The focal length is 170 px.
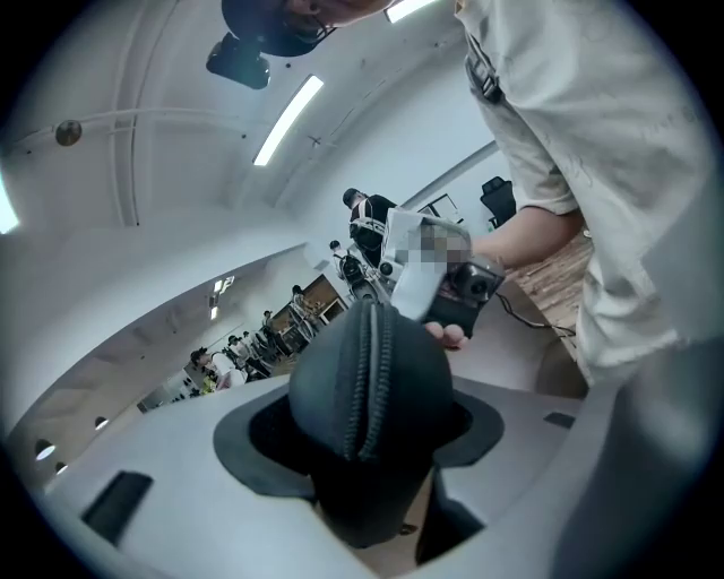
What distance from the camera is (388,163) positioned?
2432 millimetres

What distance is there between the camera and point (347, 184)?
9.254 feet

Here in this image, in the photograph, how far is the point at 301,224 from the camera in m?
3.508

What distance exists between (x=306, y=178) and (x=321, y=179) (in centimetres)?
35.3

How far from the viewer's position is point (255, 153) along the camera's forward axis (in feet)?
6.381

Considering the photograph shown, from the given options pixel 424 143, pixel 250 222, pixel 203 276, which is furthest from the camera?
pixel 250 222

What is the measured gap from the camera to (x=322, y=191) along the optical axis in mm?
3027

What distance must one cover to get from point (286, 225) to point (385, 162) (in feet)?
7.335

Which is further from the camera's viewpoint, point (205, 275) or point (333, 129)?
point (333, 129)

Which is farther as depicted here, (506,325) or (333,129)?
(333,129)

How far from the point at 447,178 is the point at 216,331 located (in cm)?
705.0

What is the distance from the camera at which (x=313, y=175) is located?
293.5 centimetres

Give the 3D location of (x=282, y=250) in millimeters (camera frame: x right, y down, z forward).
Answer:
(-1426, -665, 2951)

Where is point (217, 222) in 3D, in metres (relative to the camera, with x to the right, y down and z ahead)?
(-2.263, -1.028, 2.163)

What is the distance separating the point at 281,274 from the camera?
4583 millimetres

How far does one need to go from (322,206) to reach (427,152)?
2.108 meters

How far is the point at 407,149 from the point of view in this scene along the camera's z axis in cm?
222.8
